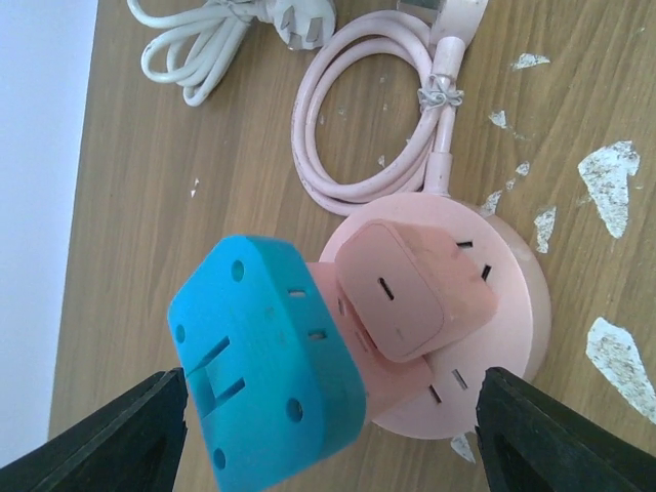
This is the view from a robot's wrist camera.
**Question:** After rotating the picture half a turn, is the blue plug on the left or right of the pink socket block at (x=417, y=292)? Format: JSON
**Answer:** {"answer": "right"}

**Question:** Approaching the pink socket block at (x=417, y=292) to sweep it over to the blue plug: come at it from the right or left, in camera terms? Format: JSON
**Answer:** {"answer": "right"}

